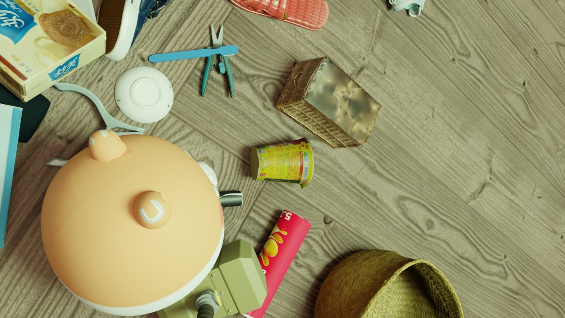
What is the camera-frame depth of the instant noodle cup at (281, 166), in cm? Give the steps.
Edges: (250, 162), (313, 162)
Actual size across the view ≈ 13.0 cm
Apparent size = 313 - 250 = 63 px
Focal length ≈ 410 px
Distance from the camera = focal length × actual size / apparent size = 410 × 13.0 / 63 = 84.6 cm
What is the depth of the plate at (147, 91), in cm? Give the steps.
Edges: (114, 94), (173, 94)
Actual size across the view ≈ 10.7 cm
Apparent size = 173 - 114 = 59 px
Distance from the camera = focal length × actual size / apparent size = 410 × 10.7 / 59 = 74.4 cm
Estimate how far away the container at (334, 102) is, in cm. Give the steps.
Edges: (289, 74), (371, 130)
Actual size across the view ≈ 21.1 cm
Apparent size = √((371 - 289)² + (130 - 74)²) = 99 px
Distance from the camera = focal length × actual size / apparent size = 410 × 21.1 / 99 = 87.4 cm
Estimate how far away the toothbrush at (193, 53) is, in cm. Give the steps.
Edges: (148, 59), (238, 49)
Actual size across the view ≈ 17.1 cm
Apparent size = √((238 - 148)² + (59 - 49)²) = 91 px
Distance from the camera = focal length × actual size / apparent size = 410 × 17.1 / 91 = 77.0 cm
